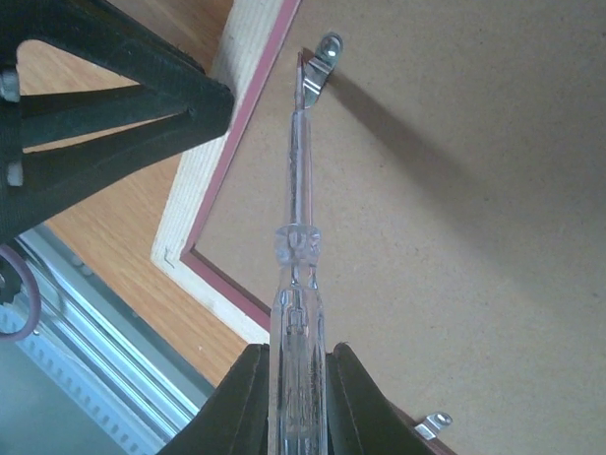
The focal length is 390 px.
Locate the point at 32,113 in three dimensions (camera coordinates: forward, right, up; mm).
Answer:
(118, -84, 35)

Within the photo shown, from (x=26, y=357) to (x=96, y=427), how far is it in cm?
8.8

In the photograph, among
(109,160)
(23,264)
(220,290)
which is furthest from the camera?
(23,264)

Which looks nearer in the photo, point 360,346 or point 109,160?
point 109,160

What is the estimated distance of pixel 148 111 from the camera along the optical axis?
0.444 feet

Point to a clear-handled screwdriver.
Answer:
[299,249]

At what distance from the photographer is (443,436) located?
0.162 meters

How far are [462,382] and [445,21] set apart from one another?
12.4cm

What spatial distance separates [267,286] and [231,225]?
3.1 cm

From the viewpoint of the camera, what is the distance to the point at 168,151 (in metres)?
0.119

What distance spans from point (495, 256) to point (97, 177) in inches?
4.75

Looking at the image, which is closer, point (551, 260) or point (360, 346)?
point (551, 260)

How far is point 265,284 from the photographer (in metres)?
0.168

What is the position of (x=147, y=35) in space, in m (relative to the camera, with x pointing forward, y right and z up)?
(0.126, -0.052, 0.063)

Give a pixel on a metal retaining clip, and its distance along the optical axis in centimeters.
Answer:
[321,65], 12.0 centimeters

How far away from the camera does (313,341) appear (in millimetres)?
85

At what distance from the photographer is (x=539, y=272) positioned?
118mm

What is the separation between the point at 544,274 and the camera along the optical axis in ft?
0.387

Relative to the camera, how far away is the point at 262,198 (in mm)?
151
